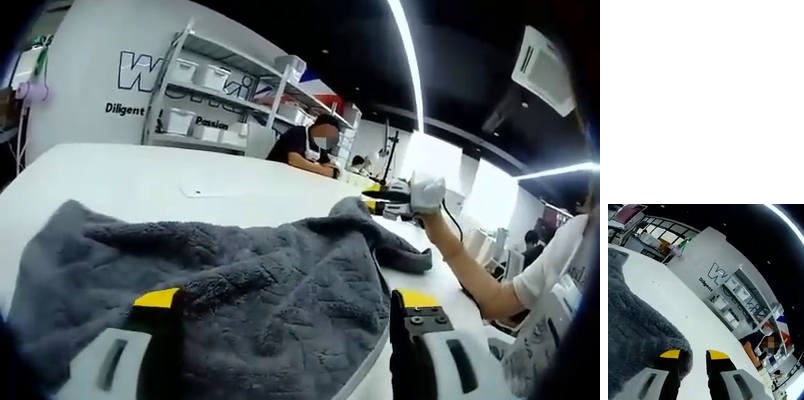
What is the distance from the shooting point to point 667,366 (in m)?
0.056

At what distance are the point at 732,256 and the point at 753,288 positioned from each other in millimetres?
1180

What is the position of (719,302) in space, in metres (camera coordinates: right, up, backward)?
(0.335, -0.014, -2.162)

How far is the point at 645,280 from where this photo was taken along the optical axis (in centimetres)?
29.9

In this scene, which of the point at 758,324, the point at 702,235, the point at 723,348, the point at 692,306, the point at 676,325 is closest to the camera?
the point at 676,325

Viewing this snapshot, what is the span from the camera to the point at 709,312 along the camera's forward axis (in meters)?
0.803

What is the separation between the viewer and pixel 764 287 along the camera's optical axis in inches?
95.34

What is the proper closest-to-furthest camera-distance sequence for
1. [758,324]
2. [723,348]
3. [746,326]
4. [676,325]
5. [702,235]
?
[676,325], [723,348], [746,326], [758,324], [702,235]

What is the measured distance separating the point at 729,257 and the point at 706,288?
1.286m

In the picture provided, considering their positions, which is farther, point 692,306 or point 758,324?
point 758,324

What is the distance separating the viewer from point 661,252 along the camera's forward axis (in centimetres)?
192.7

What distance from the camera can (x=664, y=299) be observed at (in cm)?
31.6

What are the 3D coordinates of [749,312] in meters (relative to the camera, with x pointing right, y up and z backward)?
(1.085, -0.221, -1.919)

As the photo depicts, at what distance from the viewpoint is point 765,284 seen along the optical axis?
2419 mm

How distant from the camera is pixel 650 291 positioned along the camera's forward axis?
0.899 ft

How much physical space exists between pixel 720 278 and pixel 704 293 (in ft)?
2.248

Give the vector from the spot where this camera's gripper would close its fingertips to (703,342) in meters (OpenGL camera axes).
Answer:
(-0.003, -0.086, -0.180)

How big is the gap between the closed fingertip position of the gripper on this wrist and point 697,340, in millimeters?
175

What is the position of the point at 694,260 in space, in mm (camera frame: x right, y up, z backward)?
(-311, 1312, -2453)

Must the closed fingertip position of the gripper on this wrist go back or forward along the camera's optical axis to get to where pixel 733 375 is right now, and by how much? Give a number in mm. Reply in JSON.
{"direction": "back", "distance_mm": 71}

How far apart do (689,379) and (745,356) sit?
0.762m

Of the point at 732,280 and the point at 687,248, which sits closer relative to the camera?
the point at 732,280

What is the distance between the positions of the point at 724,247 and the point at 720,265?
2.256 feet

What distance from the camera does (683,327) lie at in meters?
0.281

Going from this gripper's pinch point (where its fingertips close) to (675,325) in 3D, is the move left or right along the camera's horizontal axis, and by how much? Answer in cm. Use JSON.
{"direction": "left", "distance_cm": 9.0}

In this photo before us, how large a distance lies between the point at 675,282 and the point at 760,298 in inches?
91.33

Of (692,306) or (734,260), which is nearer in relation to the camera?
(692,306)
